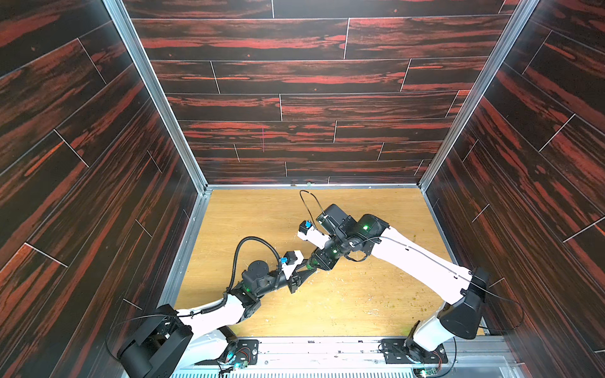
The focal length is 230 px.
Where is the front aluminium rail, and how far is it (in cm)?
(279, 357), 74.9 cm
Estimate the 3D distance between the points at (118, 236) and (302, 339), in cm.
67.3
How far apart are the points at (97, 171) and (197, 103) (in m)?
0.443
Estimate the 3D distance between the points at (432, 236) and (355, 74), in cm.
75.2
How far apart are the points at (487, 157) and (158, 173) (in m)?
1.224
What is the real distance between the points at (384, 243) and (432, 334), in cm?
29.2
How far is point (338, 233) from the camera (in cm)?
56.0
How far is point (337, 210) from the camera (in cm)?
57.5
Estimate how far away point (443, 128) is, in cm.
98.9
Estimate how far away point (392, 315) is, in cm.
82.8
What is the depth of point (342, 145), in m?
1.045
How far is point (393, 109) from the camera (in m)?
0.919
